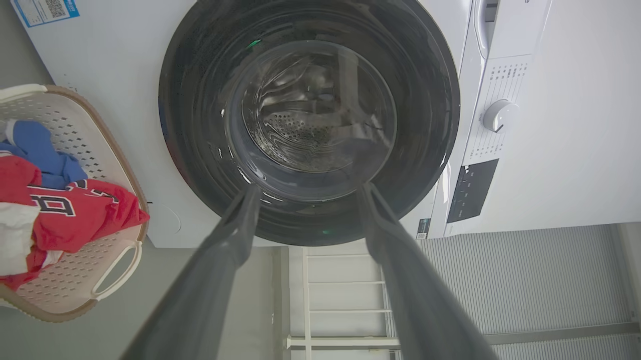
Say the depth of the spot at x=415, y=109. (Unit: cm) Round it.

It's 40 cm away.

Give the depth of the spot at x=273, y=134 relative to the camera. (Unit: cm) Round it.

The depth is 51 cm.

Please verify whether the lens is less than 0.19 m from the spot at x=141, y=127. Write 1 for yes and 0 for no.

0

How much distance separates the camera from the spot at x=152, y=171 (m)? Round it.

Somewhere near 0.52 m.

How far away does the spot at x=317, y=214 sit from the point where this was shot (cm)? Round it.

52 cm from the camera.

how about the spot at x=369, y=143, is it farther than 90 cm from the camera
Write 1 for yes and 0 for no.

0

